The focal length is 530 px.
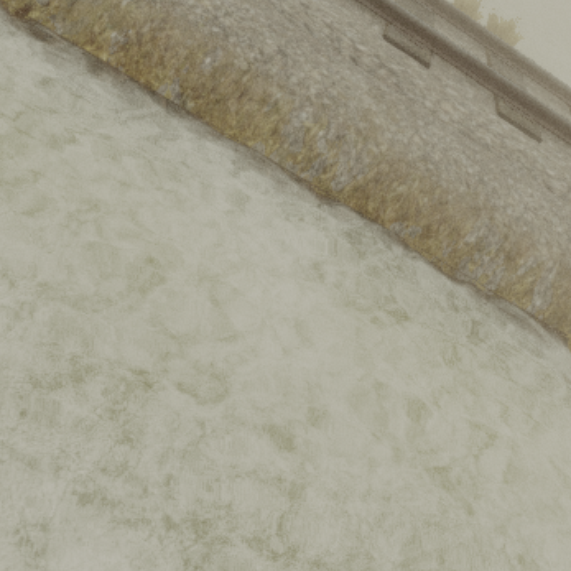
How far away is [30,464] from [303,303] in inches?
78.1

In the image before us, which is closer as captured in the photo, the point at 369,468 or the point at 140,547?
the point at 140,547

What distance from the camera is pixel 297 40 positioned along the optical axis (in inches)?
166

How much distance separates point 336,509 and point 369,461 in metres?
0.41

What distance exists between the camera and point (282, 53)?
13.2 feet

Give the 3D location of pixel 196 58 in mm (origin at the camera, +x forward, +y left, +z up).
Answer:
(3816, 655, 1707)

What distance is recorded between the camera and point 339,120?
13.1 feet

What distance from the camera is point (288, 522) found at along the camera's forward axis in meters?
3.15

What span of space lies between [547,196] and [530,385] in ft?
5.71

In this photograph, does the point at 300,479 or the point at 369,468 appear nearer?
the point at 300,479

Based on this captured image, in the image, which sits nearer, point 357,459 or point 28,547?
point 28,547

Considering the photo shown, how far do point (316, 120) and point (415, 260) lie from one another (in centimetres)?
139

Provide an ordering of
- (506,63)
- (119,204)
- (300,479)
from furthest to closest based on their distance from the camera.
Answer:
(506,63) → (119,204) → (300,479)

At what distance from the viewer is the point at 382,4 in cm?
496

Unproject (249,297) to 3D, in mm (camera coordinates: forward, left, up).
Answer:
(3950, 243, -55)

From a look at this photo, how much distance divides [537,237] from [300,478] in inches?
108

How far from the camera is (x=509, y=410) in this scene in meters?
4.37

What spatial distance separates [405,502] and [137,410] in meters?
1.77

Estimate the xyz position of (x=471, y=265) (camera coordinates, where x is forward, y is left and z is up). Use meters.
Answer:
(4.28, -1.56, 0.18)

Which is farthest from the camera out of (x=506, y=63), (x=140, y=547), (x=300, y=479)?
(x=506, y=63)

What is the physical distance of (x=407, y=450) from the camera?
3.78 m

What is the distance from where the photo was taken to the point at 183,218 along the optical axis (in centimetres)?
395

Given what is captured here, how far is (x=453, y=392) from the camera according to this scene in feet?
14.0
